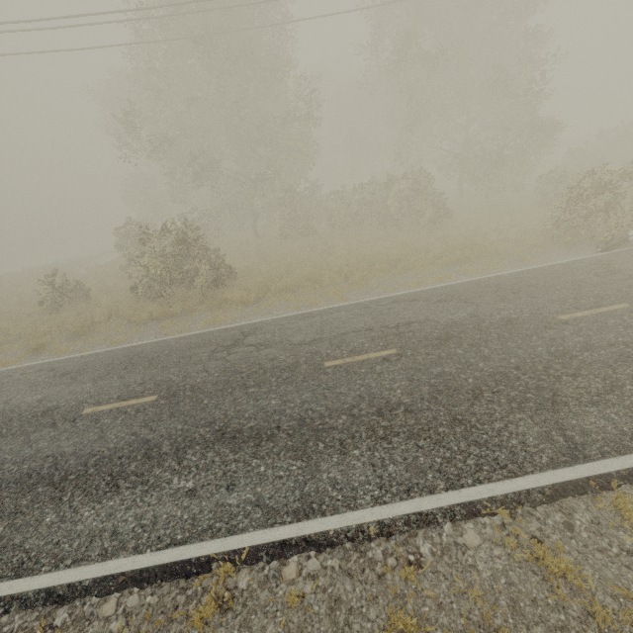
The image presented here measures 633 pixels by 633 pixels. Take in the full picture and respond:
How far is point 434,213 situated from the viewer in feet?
60.7

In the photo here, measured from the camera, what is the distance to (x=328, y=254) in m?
17.8

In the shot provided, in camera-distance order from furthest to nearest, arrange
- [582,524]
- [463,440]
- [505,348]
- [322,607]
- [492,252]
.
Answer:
1. [492,252]
2. [505,348]
3. [463,440]
4. [582,524]
5. [322,607]

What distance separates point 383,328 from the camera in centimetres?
873

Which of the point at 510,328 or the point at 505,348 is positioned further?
the point at 510,328

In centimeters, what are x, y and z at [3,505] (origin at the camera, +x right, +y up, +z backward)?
(-542, -328, -548)

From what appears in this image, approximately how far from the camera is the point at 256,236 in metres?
24.4

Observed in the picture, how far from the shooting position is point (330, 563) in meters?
4.05

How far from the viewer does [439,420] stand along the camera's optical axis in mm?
5570

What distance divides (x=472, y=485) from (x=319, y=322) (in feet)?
20.0

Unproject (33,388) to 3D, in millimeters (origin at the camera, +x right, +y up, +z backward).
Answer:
(-8086, -2046, -9031)

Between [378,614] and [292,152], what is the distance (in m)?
21.2

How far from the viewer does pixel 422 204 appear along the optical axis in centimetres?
1839

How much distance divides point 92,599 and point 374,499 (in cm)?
391

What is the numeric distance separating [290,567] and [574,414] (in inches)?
197

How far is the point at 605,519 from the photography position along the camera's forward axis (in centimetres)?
400

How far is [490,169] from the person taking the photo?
20.8m

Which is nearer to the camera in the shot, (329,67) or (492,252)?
(492,252)

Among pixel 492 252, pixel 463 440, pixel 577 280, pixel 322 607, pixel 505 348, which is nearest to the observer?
pixel 322 607

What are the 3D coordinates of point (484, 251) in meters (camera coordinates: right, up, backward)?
(6.98, 2.70, -13.18)

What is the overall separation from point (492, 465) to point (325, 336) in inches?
199

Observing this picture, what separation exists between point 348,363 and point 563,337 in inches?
188

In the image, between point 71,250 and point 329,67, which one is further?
point 71,250
